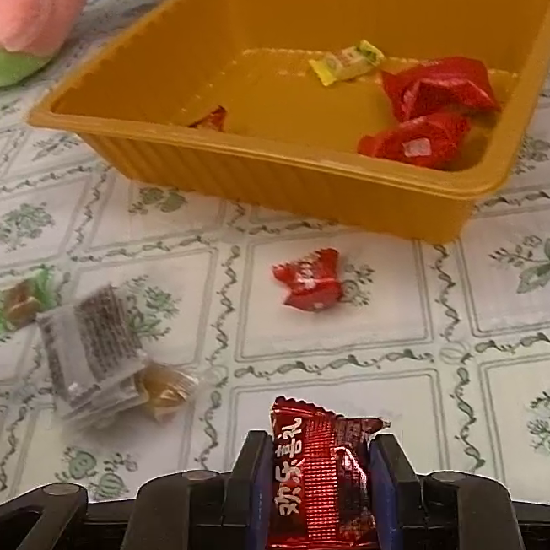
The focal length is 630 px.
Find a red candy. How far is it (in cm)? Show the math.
Location: (315, 283)
Edges: (303, 258), (321, 308)
Span in the image = √((321 - 303)² + (308 - 258)²) = 53 px
Actual span ≈ 2.4 cm
Distance = focal length · actual span / span in the image = 630 · 2.4 / 53 = 28.5 cm
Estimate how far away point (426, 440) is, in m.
0.229
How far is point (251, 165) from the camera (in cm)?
29.3
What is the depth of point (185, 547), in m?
0.074
